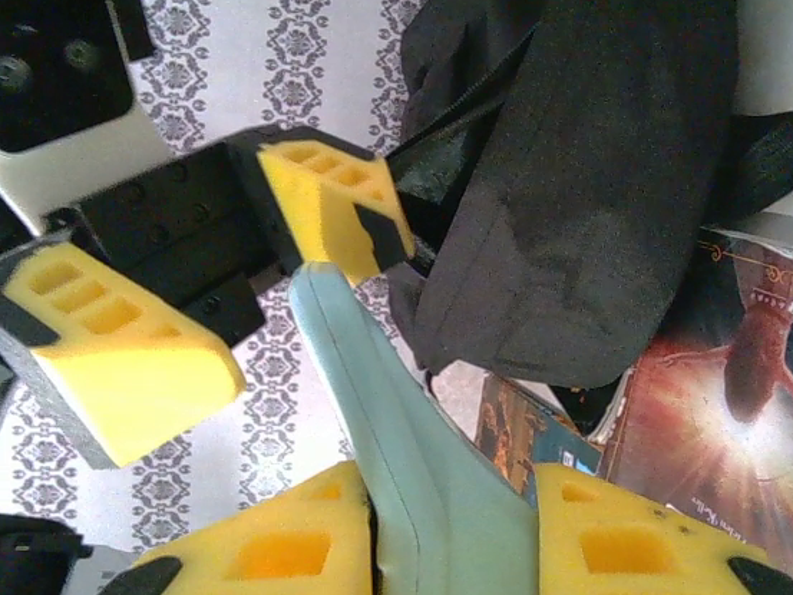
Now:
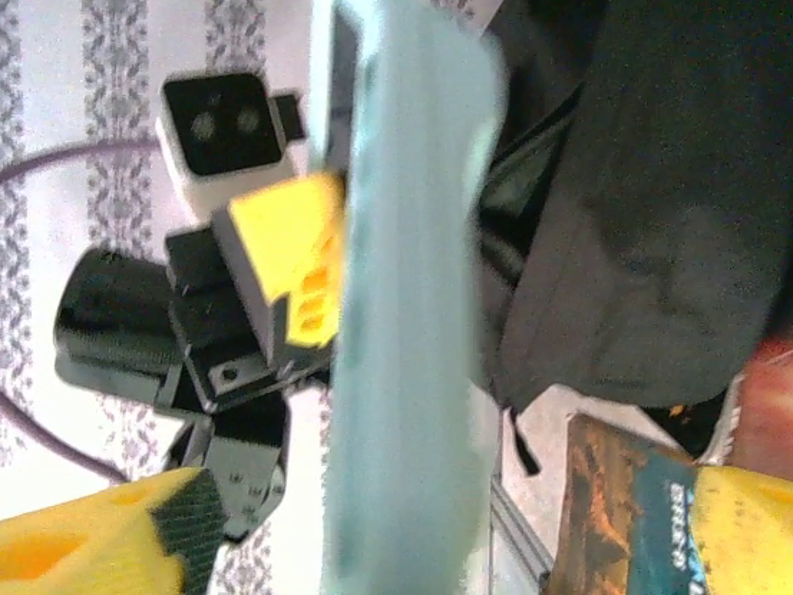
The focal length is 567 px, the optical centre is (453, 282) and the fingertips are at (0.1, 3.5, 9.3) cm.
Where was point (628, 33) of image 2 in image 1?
[565, 34]
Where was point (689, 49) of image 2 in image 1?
[621, 60]
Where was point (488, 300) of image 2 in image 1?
[403, 278]
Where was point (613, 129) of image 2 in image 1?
[537, 128]
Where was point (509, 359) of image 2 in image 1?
[422, 331]
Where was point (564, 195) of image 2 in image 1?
[483, 188]
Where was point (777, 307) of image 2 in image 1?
[670, 314]
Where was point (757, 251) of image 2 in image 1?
[658, 263]
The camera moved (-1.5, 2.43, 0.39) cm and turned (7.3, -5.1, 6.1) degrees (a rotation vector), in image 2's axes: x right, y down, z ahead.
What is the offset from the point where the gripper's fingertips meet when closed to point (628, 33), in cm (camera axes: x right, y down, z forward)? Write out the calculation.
Match in image 1: (565, 34)
Lens distortion: small
Corrected for the turn = (565, 34) rotated by (-7.3, 5.1, -6.1) degrees = (589, 99)
Shift in y = 99 - 33 = 66 px
Pixels from centre = 99 - 282 = -183 px
Depth = (focal length · move down - pixels from centre · move ahead) / shift = (567 · 2.43 - (-183) · 0.39) / 66 = (1377.81 - (-71.37)) / 66 = 1449.18 / 66 = 22.0 cm
Right of the camera ≈ 6.9 cm
Down from the camera ≈ -9.8 cm
Offset = (right, down, depth) - fingertips = (6.9, -9.8, 22.0) - (0.1, 3.5, 9.3) = (6.8, -13.3, 12.7) cm
Is that point where the fingertips would close? no
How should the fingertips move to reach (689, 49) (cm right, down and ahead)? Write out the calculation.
Match in image 1: (621, 60)
Lens distortion: small
Corrected for the turn = (621, 60) rotated by (-7.3, 5.1, -6.1) degrees = (648, 116)
Shift in y = 116 - 49 = 67 px
Pixels from centre = 116 - 282 = -166 px
Depth = (focal length · move down - pixels from centre · move ahead) / shift = (567 · 2.43 - (-166) · 0.39) / 67 = (1377.81 - (-64.74)) / 67 = 1442.55 / 67 = 21.5 cm
Right of the camera ≈ 9.0 cm
Down from the camera ≈ -9.0 cm
Offset = (right, down, depth) - fingertips = (9.0, -9.0, 21.5) - (0.1, 3.5, 9.3) = (8.9, -12.5, 12.2) cm
Is that point where the fingertips would close? no
